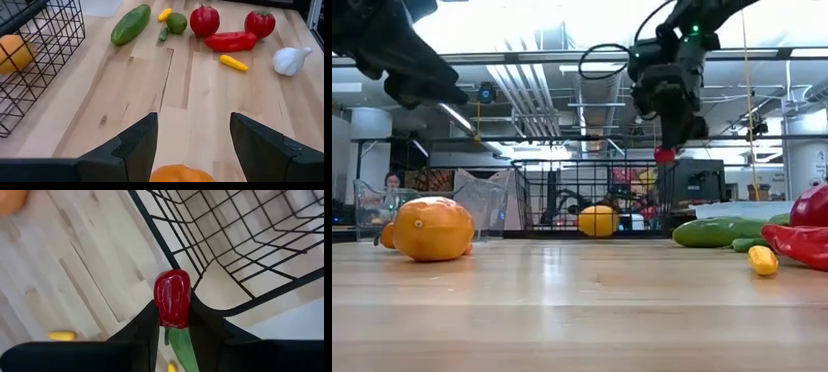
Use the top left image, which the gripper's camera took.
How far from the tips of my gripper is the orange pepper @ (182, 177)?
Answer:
11.4 cm
